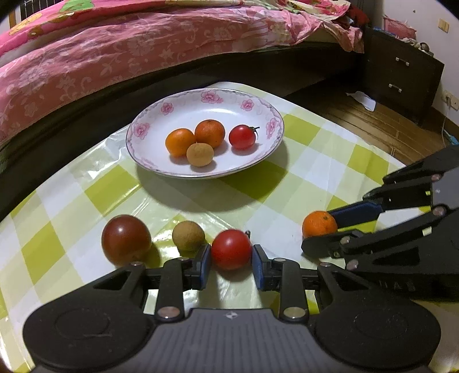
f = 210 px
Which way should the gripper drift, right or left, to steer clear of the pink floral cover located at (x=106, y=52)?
Right

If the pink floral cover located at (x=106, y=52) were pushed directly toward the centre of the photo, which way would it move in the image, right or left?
Right

